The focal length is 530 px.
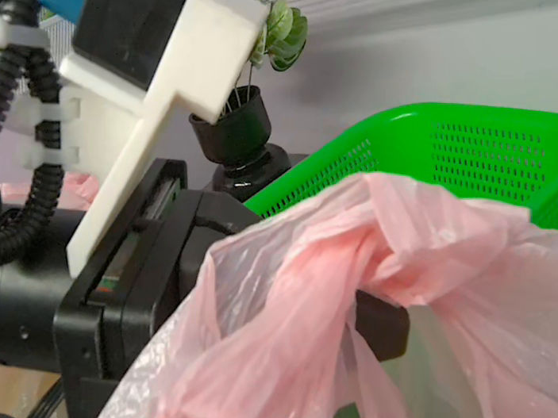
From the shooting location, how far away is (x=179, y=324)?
0.129 meters

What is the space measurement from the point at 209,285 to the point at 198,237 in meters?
0.037

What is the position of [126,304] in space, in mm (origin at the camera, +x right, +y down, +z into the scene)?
(-43, 24, 145)

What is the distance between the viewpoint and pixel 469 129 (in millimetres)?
576

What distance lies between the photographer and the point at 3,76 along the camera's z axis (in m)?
0.129

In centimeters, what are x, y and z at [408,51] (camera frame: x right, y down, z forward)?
(15.7, -18.4, 68.2)

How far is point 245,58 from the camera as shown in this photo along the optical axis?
0.124 m

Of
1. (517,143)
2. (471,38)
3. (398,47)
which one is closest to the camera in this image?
(517,143)

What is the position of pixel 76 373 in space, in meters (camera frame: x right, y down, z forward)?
(-0.057, 0.043, 0.145)

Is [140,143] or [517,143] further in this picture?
[517,143]

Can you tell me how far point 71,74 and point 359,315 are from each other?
0.330 ft

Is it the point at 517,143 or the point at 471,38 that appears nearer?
the point at 517,143

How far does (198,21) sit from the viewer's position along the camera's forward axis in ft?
0.395

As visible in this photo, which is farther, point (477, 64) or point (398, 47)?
point (398, 47)

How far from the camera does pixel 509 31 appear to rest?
0.595 meters

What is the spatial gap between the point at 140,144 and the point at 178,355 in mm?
51

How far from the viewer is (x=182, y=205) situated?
7.26 inches

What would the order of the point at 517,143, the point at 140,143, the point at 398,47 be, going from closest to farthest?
the point at 140,143, the point at 517,143, the point at 398,47

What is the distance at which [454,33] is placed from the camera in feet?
2.078

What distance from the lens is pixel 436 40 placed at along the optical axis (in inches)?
25.65

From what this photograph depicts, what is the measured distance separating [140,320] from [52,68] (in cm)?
7.0

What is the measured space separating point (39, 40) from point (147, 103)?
0.112 feet

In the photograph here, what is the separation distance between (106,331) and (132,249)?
1.13 inches
